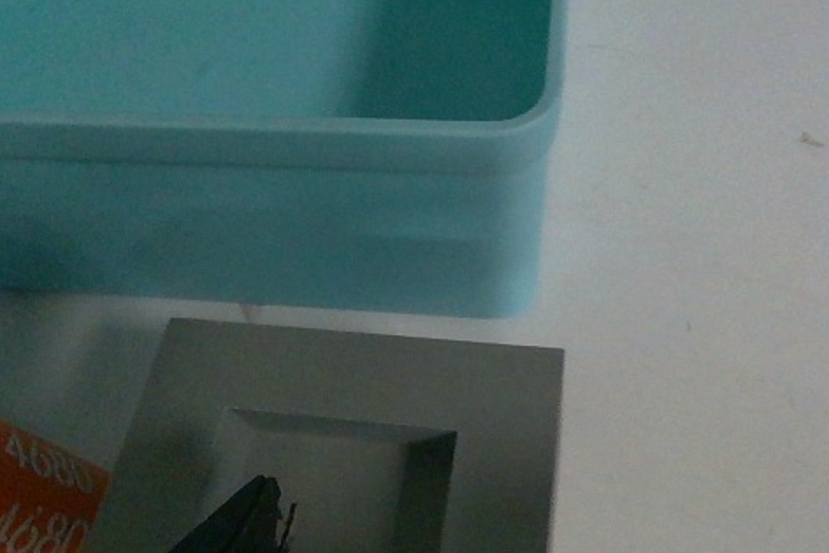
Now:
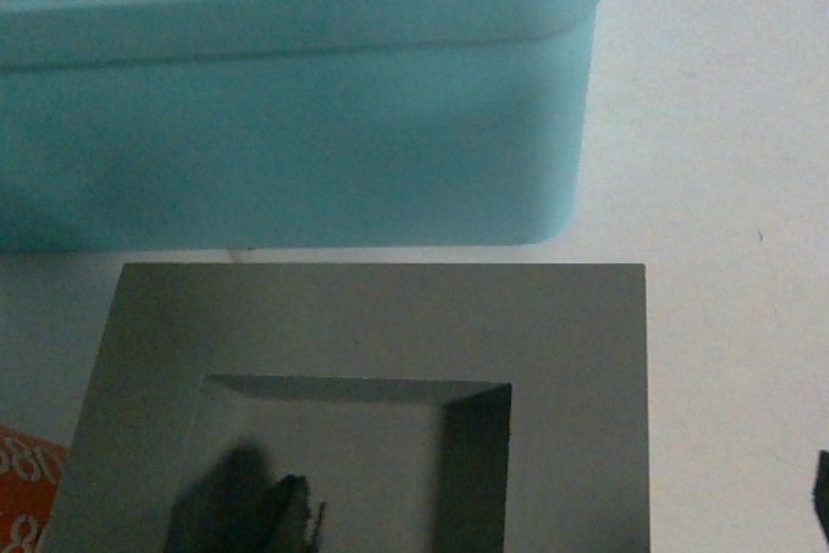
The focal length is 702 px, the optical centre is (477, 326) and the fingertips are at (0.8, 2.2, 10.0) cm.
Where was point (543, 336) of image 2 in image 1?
[480, 398]
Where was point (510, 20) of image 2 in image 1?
[478, 161]
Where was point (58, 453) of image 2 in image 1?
[88, 467]
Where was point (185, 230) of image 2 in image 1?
[203, 284]
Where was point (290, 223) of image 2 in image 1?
[293, 286]
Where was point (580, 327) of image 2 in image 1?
[508, 393]
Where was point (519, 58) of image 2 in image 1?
[486, 186]
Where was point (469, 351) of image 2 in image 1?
[426, 406]
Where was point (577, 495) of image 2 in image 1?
[498, 520]
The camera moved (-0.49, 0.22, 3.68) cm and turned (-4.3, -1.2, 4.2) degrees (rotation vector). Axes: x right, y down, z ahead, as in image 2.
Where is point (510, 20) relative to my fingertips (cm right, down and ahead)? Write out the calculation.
In image 1: (478, 161)
Lens distortion: small
With the camera's turn undone = (478, 161) rotated by (4.3, 1.2, -4.2) degrees = (479, 104)
Parallax in y = 104 - 20 = 84 px
Pixels from centre = 104 - 326 = -222 px
Depth = (focal length × move down - pixels from centre × move ahead) / parallax = (702 × 0.22 - (-222) × 3.68) / 84 = (154.44 - (-816.96)) / 84 = 971.4 / 84 = 11.6 cm
Right of the camera = (x - centre x) × depth / focal length = (510 - 477) × 11.6 / 702 = 0.5 cm
Down from the camera = (y - centre y) × depth / focal length = (20 - 326) × 11.6 / 702 = -5.1 cm
From the fingertips = (right, down, depth) - fingertips = (0.5, -5.1, 11.6) - (0.8, 2.2, 10.0) = (-0.3, -7.3, 1.6) cm
Between the fingers? no
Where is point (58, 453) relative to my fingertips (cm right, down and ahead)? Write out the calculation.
In image 1: (88, 467)
Lens distortion: small
With the camera's turn undone = (88, 467) rotated by (4.3, 1.2, -4.2) degrees = (121, 438)
Parallax in x = 121 - 58 = 63 px
Pixels from centre = 121 - 477 = -356 px
Depth = (focal length × move right - pixels from centre × move ahead) / parallax = (702 × (-0.49) - (-356) × 3.68) / 63 = (-343.98 - (-1310.08)) / 63 = 966.1 / 63 = 15.3 cm
Right of the camera = (x - centre x) × depth / focal length = (58 - 477) × 15.3 / 702 = -9.1 cm
Down from the camera = (y - centre y) × depth / focal length = (453 - 326) × 15.3 / 702 = 2.8 cm
From the fingertips = (right, down, depth) - fingertips = (-9.1, 2.8, 15.3) - (0.8, 2.2, 10.0) = (-9.9, 0.6, 5.3) cm
Between the fingers? no
